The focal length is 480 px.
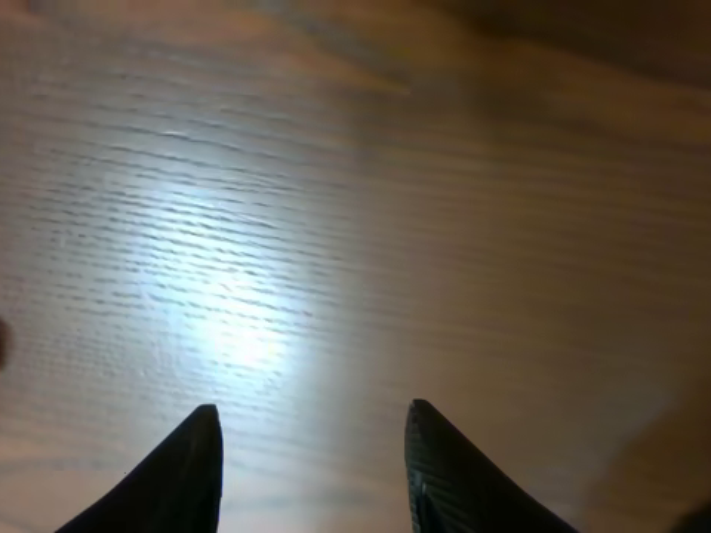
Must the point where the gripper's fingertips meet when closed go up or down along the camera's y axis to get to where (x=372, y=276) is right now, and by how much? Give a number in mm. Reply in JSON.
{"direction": "up", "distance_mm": 31}

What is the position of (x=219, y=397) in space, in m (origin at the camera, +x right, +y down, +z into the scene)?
(-0.056, 0.054, 0.194)

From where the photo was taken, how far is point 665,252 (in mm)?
171

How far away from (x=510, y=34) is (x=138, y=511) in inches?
5.58

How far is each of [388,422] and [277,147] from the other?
12.3 cm

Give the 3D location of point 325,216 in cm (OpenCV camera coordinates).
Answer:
(-1.0, -1.6, 15.9)

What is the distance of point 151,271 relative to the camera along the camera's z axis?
0.166 meters

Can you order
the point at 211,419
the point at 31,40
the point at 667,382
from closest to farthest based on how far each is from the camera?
the point at 211,419, the point at 31,40, the point at 667,382

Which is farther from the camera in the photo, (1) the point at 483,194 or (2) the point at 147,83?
(1) the point at 483,194

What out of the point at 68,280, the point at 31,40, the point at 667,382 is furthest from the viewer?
the point at 667,382

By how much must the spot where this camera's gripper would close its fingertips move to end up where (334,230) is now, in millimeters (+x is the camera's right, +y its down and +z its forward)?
(2, -47, 67)

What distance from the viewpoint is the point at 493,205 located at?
0.525 ft

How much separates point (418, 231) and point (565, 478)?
143 mm

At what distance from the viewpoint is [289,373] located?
0.623 ft

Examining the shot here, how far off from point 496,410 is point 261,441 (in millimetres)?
100

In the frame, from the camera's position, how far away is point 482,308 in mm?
179

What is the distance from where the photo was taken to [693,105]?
0.149 m

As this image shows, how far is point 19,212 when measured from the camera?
5.98 inches

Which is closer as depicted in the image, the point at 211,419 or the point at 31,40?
the point at 211,419

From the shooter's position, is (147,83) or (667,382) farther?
(667,382)

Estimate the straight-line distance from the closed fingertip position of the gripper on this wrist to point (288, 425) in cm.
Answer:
11.5

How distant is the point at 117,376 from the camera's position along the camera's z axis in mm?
187

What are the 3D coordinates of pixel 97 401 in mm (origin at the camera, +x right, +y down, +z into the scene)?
(-109, 57, 193)

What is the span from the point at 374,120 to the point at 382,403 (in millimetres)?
113

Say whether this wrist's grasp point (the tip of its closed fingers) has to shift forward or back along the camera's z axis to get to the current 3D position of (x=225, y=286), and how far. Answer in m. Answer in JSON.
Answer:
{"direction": "forward", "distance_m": 0.075}

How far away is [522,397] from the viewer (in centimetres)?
20.0

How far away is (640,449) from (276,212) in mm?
186
